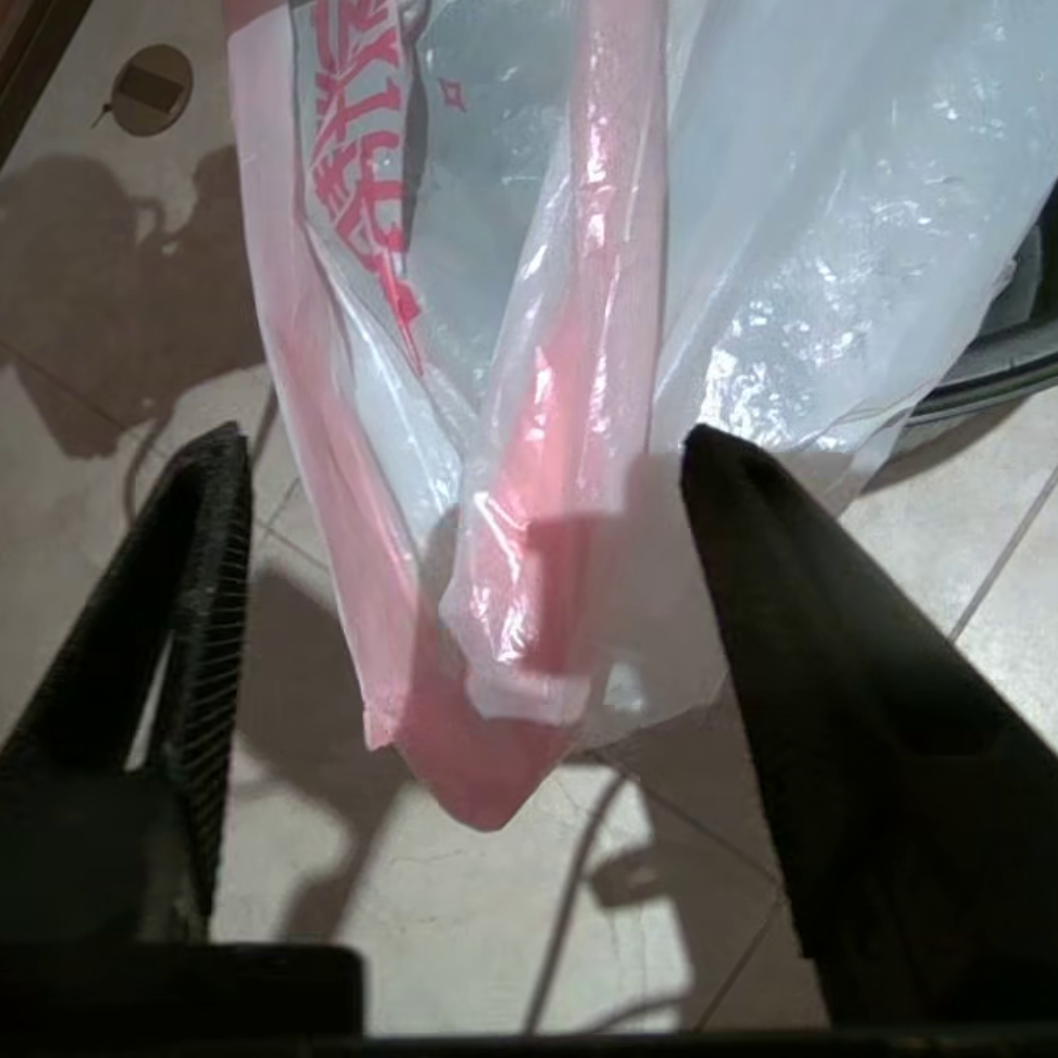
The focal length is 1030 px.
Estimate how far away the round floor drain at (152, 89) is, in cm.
60.5
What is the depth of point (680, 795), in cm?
44.6
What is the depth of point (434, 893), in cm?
48.3
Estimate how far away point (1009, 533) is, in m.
0.411
